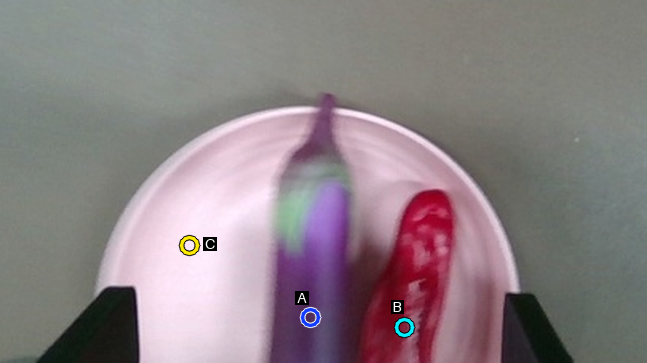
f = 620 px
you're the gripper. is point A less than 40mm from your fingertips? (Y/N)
N
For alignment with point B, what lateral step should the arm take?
right 30mm
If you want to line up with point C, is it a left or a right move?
left
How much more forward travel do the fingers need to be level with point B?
109mm
